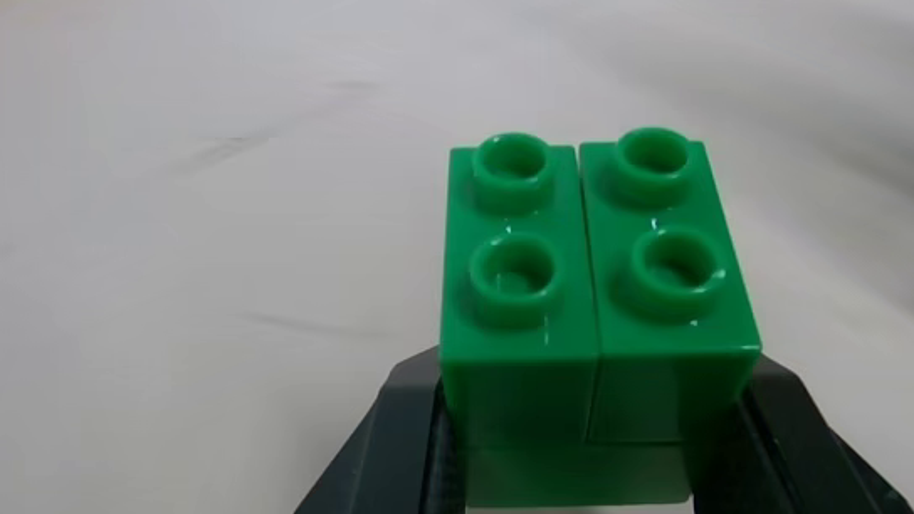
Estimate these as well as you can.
how long is the green brick at (681,343) actually, not in the image
No need to be exact. The maximum extent of the green brick at (681,343) is roughly 4 cm.
Depth reading at the green brick at (681,343)? No need to be exact. The distance between the camera and the green brick at (681,343) comes out to 7 cm.
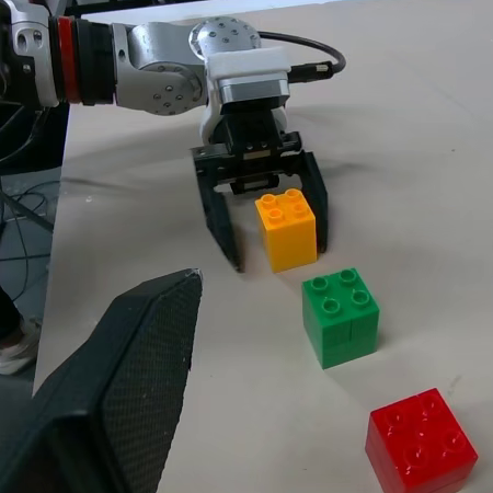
how long is the orange-yellow cube at (287,220) actually, not in the image
No need to be exact. The maximum extent of the orange-yellow cube at (287,220) is roughly 5 cm.
Depth reading at the red cube at (421,454)? No need to be exact. The distance between the camera and the red cube at (421,454) comes out to 16 cm.
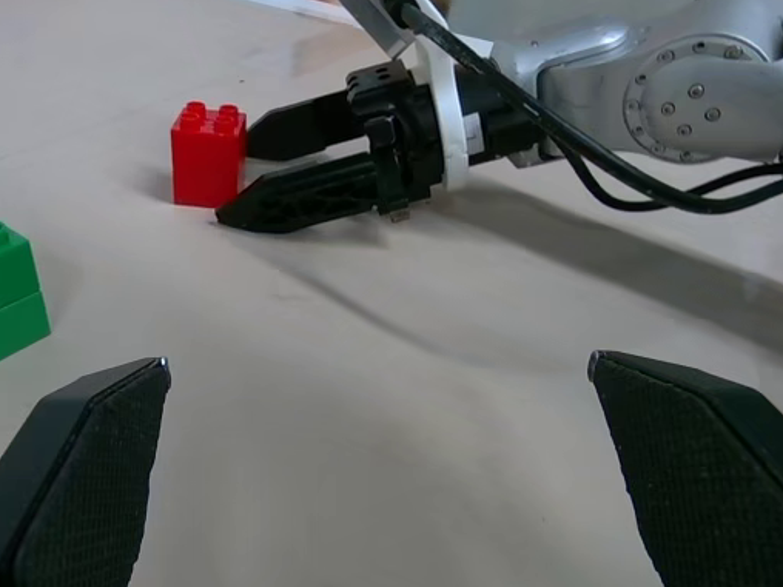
how long is the red cube actually, not in the image
No need to be exact. The maximum extent of the red cube is roughly 5 cm.
Depth reading at the red cube? No need to be exact. The distance between the camera and the red cube comes out to 27 cm.
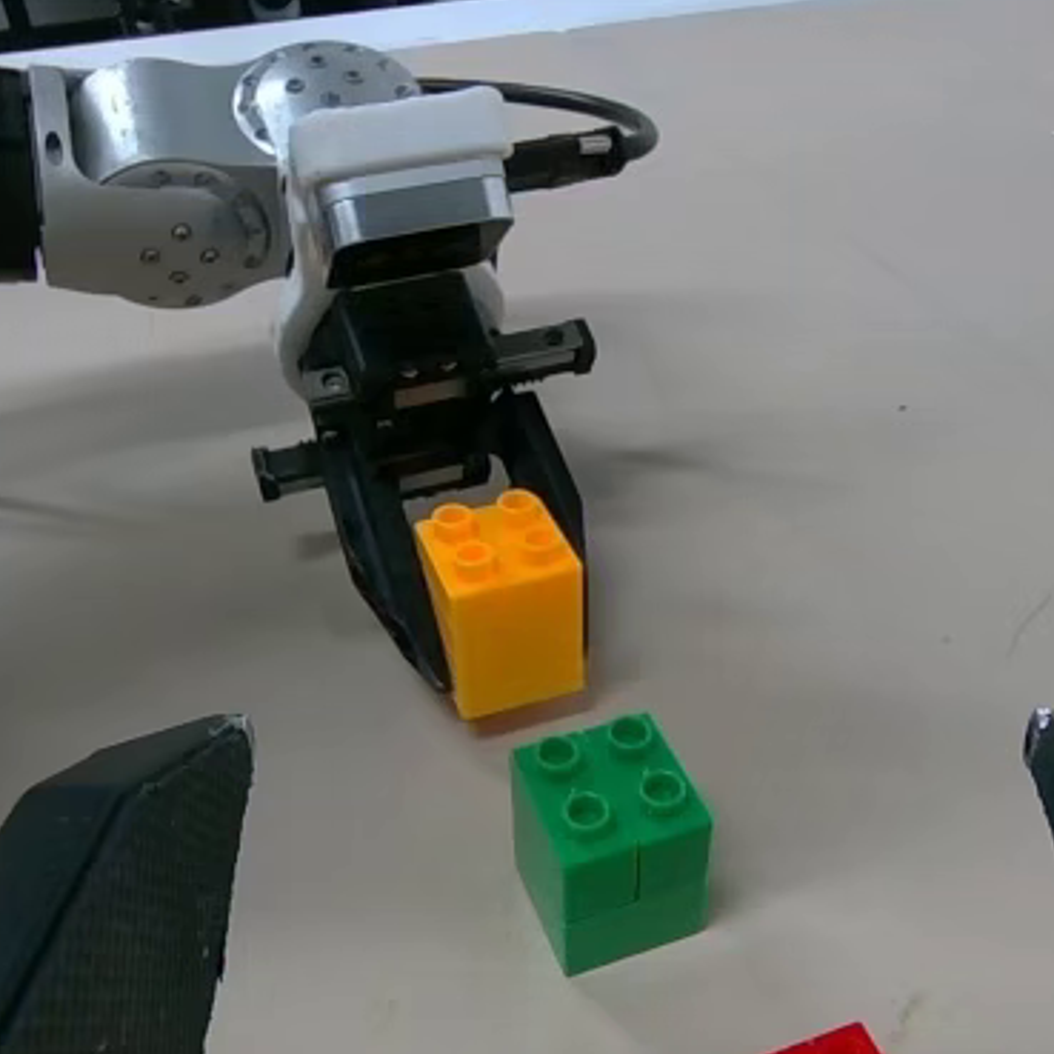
Depth reading at the orange-yellow cube at (501,564)? No need to be exact. The distance between the camera and the orange-yellow cube at (501,564) comes out to 25 cm.
